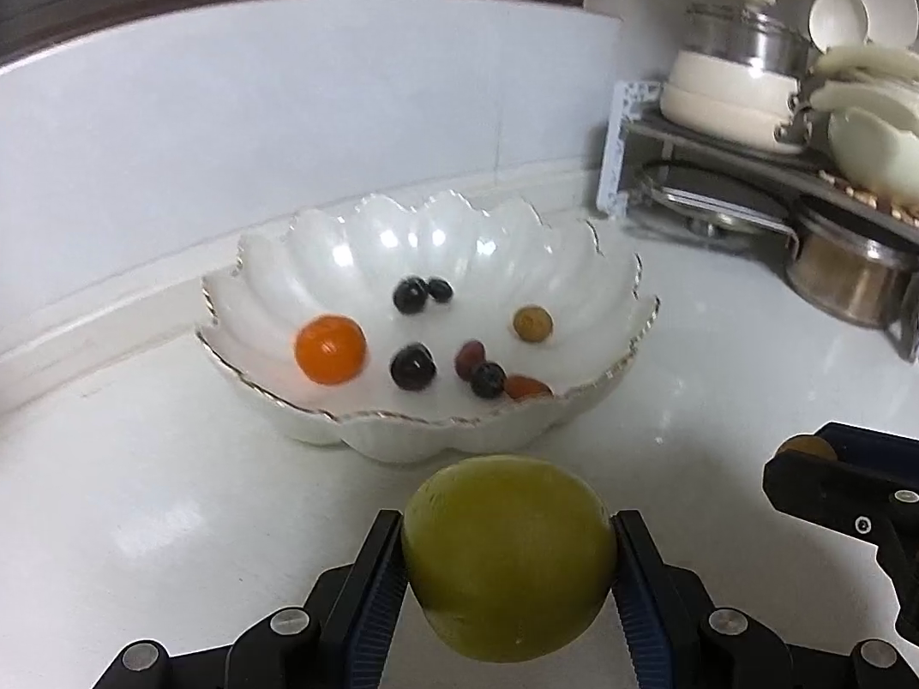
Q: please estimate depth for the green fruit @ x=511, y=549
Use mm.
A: 91
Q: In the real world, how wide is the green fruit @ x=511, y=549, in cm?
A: 4.2
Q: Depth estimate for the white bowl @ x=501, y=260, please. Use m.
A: 0.409
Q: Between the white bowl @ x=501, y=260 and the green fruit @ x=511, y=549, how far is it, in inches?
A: 13.5
